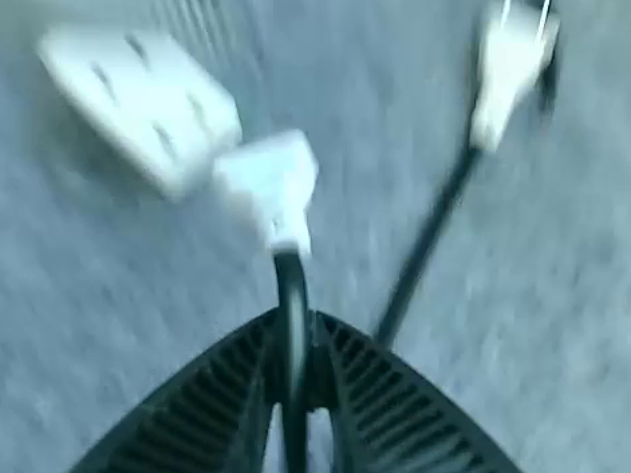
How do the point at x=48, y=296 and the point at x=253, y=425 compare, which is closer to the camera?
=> Pretty sure it's the point at x=253, y=425.
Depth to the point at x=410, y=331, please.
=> The point at x=410, y=331 sits about 18.7 cm away.
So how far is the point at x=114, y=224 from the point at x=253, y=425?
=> ~10.1 cm
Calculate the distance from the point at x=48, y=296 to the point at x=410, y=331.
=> Somewhere around 10.7 cm.
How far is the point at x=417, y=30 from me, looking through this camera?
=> About 19.9 cm.
